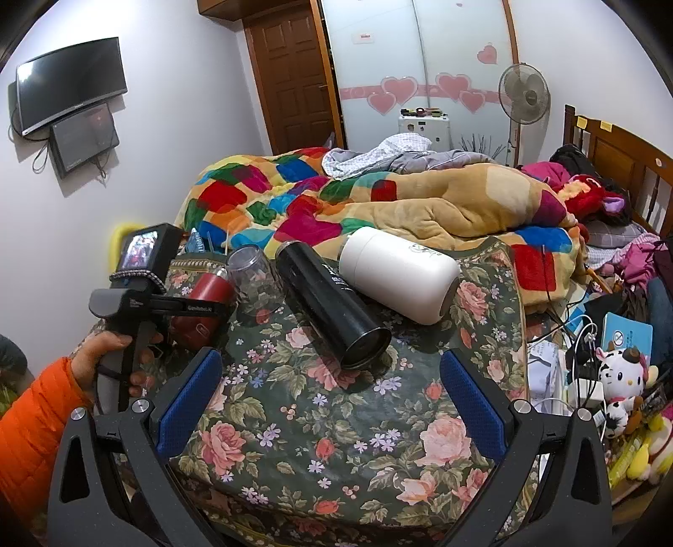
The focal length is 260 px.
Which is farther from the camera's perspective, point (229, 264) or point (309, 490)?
point (229, 264)

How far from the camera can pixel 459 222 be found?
550 millimetres

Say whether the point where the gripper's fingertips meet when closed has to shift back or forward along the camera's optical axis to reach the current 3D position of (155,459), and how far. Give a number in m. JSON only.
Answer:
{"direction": "back", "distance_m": 0.083}

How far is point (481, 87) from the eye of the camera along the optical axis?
4.342 feet

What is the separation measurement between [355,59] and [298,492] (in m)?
2.29

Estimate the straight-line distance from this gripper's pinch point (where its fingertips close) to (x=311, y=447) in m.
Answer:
0.16

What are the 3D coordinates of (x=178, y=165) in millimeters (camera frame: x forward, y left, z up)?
(1516, 1070, 808)

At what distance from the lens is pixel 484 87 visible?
1.31 meters

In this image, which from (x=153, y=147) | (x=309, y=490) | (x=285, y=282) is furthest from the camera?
(x=153, y=147)

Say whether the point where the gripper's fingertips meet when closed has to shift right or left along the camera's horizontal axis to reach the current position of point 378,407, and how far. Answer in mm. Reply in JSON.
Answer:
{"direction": "right", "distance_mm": 49}

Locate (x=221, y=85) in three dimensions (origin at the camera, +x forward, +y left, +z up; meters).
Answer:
(1.776, 1.000, 1.801)

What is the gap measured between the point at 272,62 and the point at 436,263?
2.93 m

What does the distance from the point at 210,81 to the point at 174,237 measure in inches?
93.17

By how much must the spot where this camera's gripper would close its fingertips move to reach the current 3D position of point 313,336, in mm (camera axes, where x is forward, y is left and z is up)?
(188, 20, -35)

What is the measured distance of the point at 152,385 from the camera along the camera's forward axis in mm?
294

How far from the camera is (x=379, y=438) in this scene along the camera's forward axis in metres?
0.21

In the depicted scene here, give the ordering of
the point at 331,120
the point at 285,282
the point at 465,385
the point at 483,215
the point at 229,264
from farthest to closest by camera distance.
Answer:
the point at 331,120, the point at 483,215, the point at 285,282, the point at 229,264, the point at 465,385

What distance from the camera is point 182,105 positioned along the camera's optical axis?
1.41m

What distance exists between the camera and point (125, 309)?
0.17 metres

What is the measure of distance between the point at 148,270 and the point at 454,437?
1.103ft

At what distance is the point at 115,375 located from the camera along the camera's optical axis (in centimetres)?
17.1

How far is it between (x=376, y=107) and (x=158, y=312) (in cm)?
210.4

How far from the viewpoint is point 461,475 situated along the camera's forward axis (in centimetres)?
16.3

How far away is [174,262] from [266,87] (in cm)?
250.2

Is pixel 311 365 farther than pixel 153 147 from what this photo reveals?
No

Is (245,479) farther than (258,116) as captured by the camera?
No

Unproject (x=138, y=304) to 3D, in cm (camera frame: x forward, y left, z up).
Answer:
(18.6, 16.9, -2.3)
